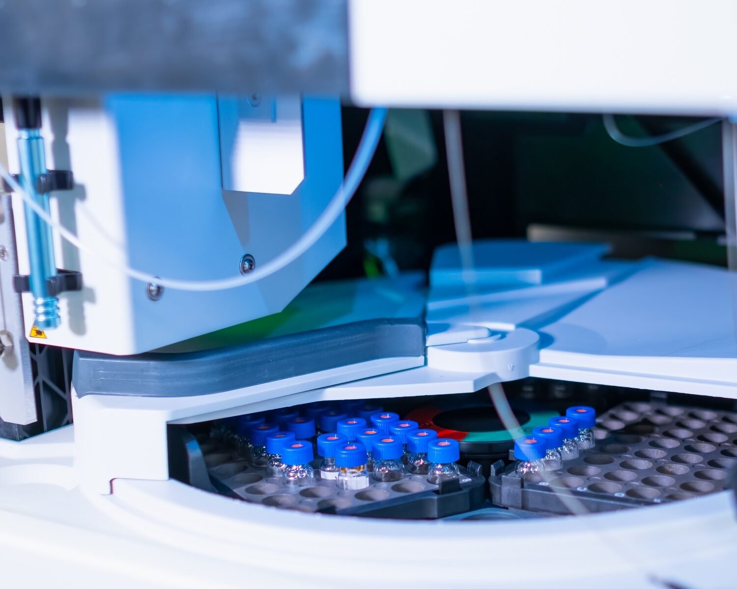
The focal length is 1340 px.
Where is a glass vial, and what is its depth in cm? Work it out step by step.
Location: (352, 467)
Endpoints: (350, 441), (353, 490)
Size in pixels = √((353 - 350)² + (490 - 441)²) = 49 px
True size ≈ 1.8 cm
Distance = focal length × true size / size in pixels = 1340 × 1.8 / 49 = 49.2 cm
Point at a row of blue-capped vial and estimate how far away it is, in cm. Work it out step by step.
Location: (555, 441)
Endpoints: (515, 467), (595, 416)
Size in pixels = √((595 - 515)² + (467 - 416)²) = 95 px
True size ≈ 3.6 cm
Distance = focal length × true size / size in pixels = 1340 × 3.6 / 95 = 50.8 cm
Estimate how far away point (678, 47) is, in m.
0.386
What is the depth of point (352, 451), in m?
0.482
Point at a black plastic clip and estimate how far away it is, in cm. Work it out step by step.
Location: (51, 282)
Endpoints: (13, 284), (81, 281)
Size in pixels = √((81 - 13)² + (284 - 281)²) = 68 px
True size ≈ 2.4 cm
Distance = focal length × true size / size in pixels = 1340 × 2.4 / 68 = 47.3 cm
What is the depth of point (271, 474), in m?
0.499
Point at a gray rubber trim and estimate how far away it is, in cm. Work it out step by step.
Location: (246, 360)
Endpoints: (75, 384), (423, 336)
Size in pixels = √((423 - 75)² + (384 - 336)²) = 351 px
True size ≈ 13.0 cm
Distance = focal length × true size / size in pixels = 1340 × 13.0 / 351 = 49.6 cm
